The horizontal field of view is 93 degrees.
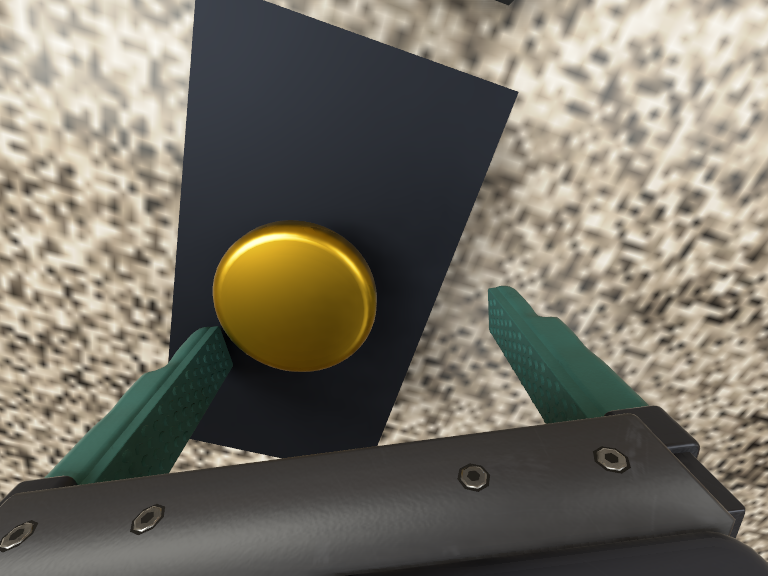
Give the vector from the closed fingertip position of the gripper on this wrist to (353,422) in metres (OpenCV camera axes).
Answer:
(-0.003, 0.046, 0.018)

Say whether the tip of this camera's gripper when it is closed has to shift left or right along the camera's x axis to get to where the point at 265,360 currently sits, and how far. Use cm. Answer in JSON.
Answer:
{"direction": "left", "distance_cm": 2.8}

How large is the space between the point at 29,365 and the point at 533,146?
0.331m

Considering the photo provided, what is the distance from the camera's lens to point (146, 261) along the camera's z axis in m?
0.205

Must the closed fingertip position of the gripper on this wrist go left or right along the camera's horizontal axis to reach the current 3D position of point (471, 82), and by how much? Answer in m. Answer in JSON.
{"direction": "right", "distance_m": 0.039}

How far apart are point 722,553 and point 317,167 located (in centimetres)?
12.5

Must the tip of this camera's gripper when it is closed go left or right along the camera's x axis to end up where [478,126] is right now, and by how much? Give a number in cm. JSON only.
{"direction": "right", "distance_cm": 4.2}

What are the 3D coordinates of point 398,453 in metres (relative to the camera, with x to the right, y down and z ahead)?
(0.002, 0.028, 0.061)

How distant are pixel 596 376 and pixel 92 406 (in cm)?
30.3

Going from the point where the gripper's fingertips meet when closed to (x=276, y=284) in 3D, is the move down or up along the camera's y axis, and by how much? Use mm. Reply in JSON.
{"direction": "up", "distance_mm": 18}

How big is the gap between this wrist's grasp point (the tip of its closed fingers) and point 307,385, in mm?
36

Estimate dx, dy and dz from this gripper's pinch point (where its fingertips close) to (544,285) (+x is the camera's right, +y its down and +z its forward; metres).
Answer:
(0.105, -0.018, 0.060)

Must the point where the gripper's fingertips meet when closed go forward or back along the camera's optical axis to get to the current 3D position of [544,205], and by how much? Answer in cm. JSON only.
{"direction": "forward", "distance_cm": 4.1}

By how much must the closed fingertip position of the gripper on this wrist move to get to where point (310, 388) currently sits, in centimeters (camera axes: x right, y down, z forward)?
(-2.1, 2.8, 1.0)

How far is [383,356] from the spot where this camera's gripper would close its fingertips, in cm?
1.7

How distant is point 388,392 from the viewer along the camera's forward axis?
0.163 m

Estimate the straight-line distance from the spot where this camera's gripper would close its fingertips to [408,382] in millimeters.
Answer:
103

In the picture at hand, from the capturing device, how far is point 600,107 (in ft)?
0.570

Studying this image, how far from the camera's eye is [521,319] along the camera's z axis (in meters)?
0.120

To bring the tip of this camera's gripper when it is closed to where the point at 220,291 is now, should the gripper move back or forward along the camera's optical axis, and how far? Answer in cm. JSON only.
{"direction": "back", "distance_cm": 4.1}
